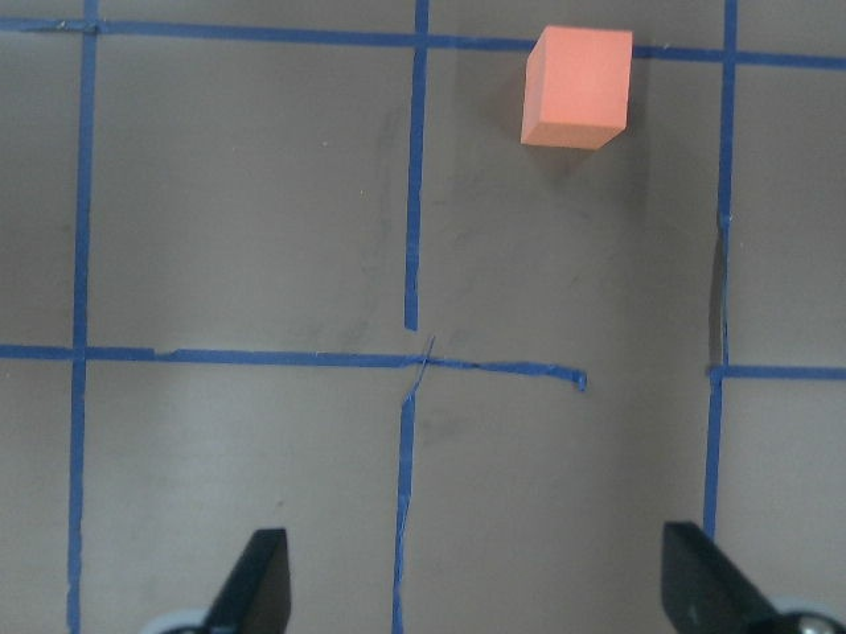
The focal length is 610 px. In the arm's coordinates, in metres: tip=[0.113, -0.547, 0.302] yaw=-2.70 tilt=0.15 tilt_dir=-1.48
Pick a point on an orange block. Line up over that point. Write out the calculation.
Orange block: at (579, 66)
Where the gripper would land: (425, 411)
Gap right in the image ≈ 0.104 m
Gap up in the image ≈ 0.233 m
Image right, in the arm's axes = (cos(yaw), sin(yaw)) = (cos(-2.70), sin(-2.70)) = (-0.904, -0.427)
Image up, in the arm's axes = (-sin(yaw), cos(yaw)) = (0.427, -0.904)
Move = gap right × image right + gap up × image up = 0.104 × (-0.904, -0.427) + 0.233 × (0.427, -0.904) = (0.005, -0.255) m
Goal = tip + move = (0.113, -0.547) + (0.005, -0.255) = (0.118, -0.802) m
Length of the move = √(0.005² + (-0.255)²) = 0.255 m
Lined up before moving (within 0.02 m)? 0.255 ≥ 0.02, so no
